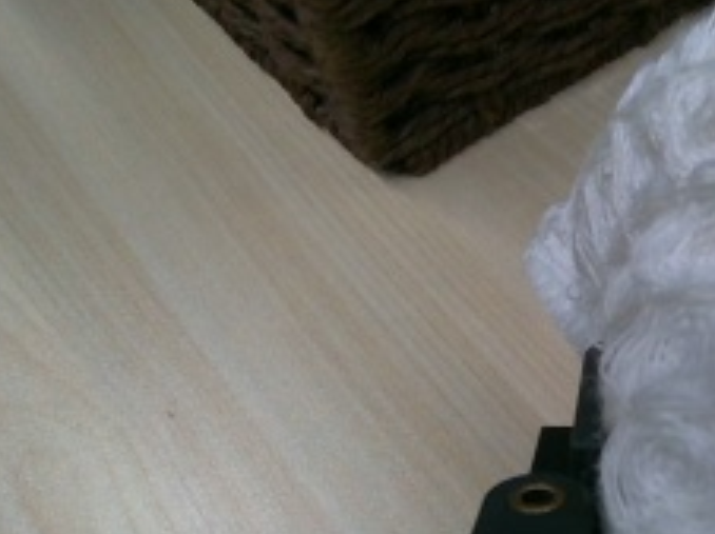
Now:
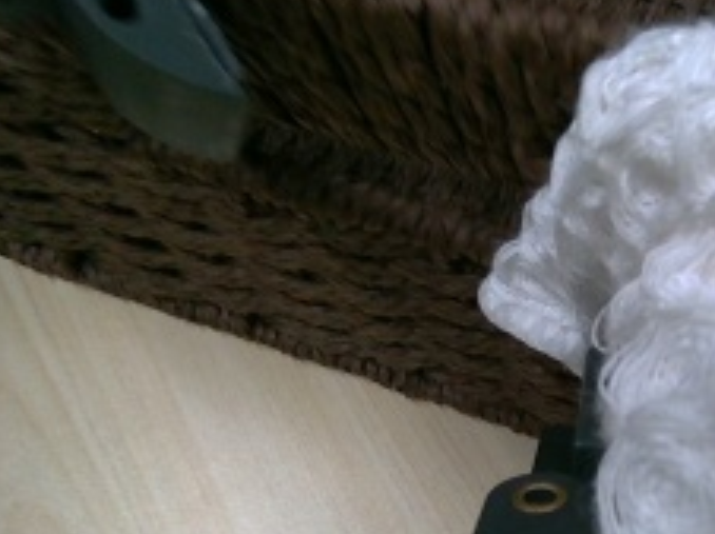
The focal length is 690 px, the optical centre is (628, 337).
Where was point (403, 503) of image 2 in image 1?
[248, 152]
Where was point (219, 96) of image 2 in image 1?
moved
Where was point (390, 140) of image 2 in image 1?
moved
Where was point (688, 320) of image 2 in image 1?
moved
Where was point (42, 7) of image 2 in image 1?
moved
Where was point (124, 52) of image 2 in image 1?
moved
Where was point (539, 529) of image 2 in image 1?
on the gripper
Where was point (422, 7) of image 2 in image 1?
moved
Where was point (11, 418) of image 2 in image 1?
out of view
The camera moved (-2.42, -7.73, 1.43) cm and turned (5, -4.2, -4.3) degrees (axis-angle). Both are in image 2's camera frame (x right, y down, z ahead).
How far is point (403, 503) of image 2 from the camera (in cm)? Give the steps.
Match in image 1: (248, 152)
Lens distortion: small
With the camera's turn undone = (248, 152) rotated by (-5, 4.2, 4.3) degrees = (330, 196)
Parallax in y = 196 − 503 = -307 px
Pixels from centre = 196 − 337 = -141 px
Depth = (focal length × move down − pixels from centre × move ahead) / parallax = (690 × (-7.73) − (-141) × 1.43) / (-307) = (-5333.7 − (-201.63)) / (-307) = -5132.07 / (-307) = 16.7 cm
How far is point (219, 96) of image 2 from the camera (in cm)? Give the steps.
Match in image 1: it moved, so can't triangulate
Estimated depth ≈ 6.7 cm
